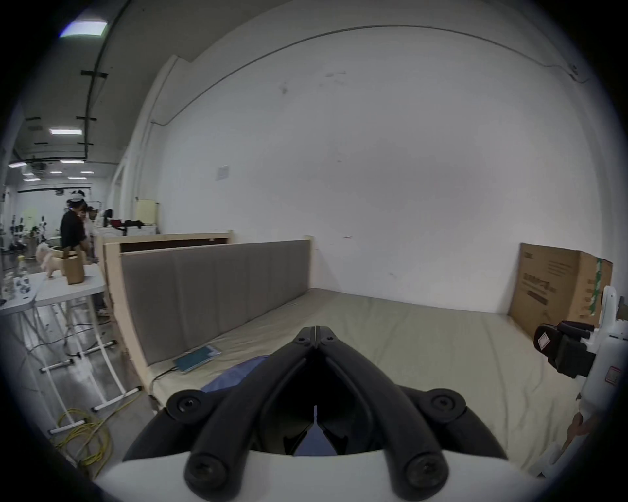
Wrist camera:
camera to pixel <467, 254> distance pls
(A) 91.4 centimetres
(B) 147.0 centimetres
A
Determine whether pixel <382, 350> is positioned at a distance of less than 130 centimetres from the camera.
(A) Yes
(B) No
A
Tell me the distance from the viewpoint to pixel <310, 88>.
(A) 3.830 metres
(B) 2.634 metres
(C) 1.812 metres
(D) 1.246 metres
D
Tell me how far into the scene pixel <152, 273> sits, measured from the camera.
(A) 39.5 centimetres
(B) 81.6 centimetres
A
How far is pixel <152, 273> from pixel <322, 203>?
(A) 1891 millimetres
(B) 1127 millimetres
B
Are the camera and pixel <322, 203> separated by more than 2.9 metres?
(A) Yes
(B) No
B
